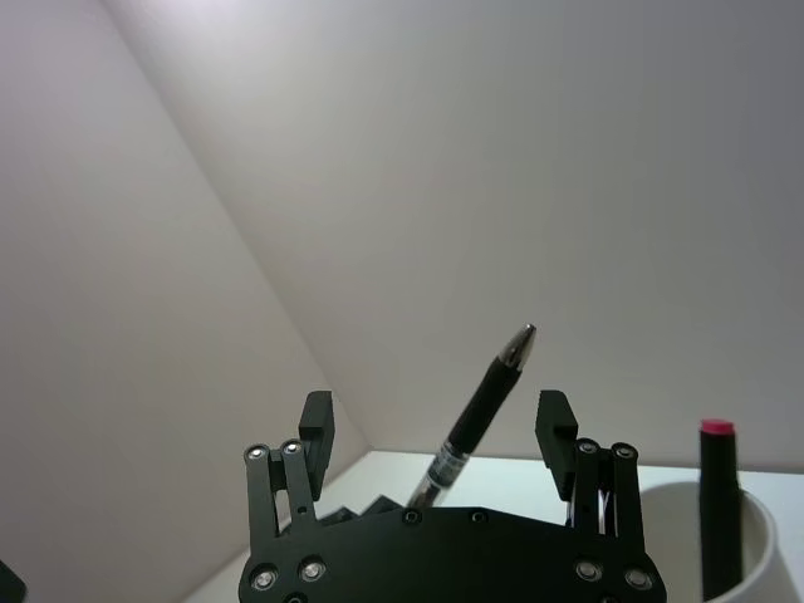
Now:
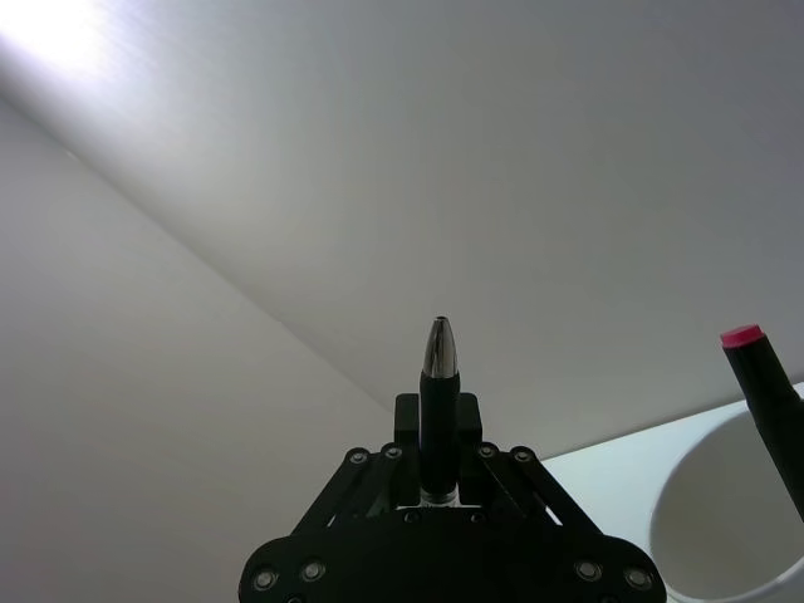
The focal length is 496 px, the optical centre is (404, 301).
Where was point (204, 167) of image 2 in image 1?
[240, 60]
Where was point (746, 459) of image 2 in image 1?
[668, 515]
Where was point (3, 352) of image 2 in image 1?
out of view
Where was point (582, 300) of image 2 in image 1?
[550, 336]
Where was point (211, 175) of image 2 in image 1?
[244, 71]
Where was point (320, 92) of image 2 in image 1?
[405, 53]
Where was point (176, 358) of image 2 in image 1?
[129, 232]
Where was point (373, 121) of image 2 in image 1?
[444, 103]
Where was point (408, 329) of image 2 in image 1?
[375, 296]
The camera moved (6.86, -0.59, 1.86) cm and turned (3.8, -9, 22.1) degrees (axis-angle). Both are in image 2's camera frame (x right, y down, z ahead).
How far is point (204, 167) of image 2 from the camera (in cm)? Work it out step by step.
In image 1: (240, 60)
Lens distortion: small
Corrected for the turn = (240, 60) rotated by (-3.8, 9, -22.1) degrees = (258, 168)
Parallax in x = 258 - 204 = 54 px
Pixels from centre = 258 - 404 = -146 px
Depth = (focal length * move right - pixels from centre * move ahead) / parallax = (496 * 6.86 - (-146) * 1.86) / 54 = (3402.56 - (-271.56)) / 54 = 3674.12 / 54 = 68.0 cm
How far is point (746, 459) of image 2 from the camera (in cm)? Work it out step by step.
In image 1: (668, 515)
Lens distortion: small
Corrected for the turn = (668, 515) rotated by (-3.8, 9, -22.1) degrees = (866, 433)
Parallax in x = 866 - 746 = 120 px
Pixels from centre = 866 - 404 = 462 px
Depth = (focal length * move right - pixels from centre * move ahead) / parallax = (496 * 6.86 - 462 * 1.86) / 120 = (3402.56 - 859.32) / 120 = 2543.24 / 120 = 21.2 cm
